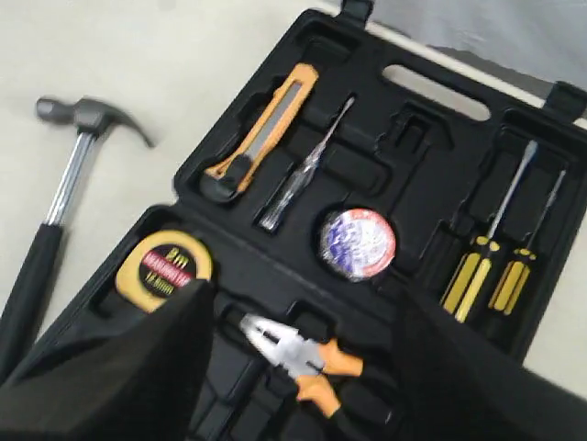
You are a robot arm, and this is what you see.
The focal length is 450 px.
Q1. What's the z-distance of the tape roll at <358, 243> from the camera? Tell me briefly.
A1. The tape roll at <358, 243> lies at roughly 30.3cm from the camera.

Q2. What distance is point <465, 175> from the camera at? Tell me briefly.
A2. In camera coordinates, point <465, 175> has a depth of 32.9cm.

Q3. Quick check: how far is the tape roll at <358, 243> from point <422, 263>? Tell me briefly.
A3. The real-world distance between the tape roll at <358, 243> and point <422, 263> is approximately 4.9cm.

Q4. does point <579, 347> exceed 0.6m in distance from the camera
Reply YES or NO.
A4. NO

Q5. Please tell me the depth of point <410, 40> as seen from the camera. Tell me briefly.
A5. From where the picture was taken, point <410, 40> is about 39.3cm away.

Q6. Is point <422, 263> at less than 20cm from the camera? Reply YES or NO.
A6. NO

